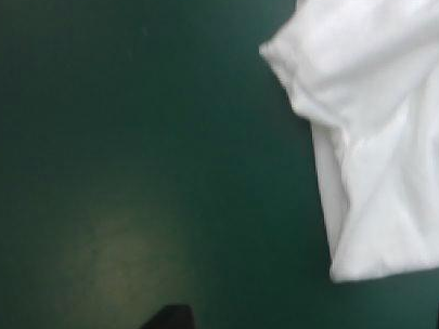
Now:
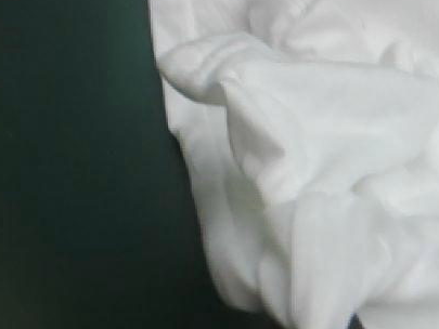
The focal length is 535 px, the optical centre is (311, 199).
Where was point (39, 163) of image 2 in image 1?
[177, 49]
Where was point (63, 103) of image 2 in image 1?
out of view
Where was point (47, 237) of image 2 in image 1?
[194, 122]
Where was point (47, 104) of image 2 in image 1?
out of view
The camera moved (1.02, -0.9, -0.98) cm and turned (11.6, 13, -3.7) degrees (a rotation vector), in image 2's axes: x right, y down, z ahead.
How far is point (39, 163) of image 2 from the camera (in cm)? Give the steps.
In image 1: (177, 49)
Lens distortion: small
Corrected for the turn = (177, 49) rotated by (-11.6, -13, 3.7) degrees = (53, 141)
Disparity in y = 141 - 163 = -22 px
Pixels from centre = 141 - 199 = -58 px
Depth = (focal length * move down - pixels from centre * move ahead) / disparity = (535 * (-0.9) - (-58) * (-0.98)) / (-22) = (-481.5 - 56.84) / (-22) = -538.34 / (-22) = 24.5 cm
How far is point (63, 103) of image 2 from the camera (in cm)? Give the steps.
In image 1: out of view, so can't triangulate
Depth by eye: about 25.0 cm
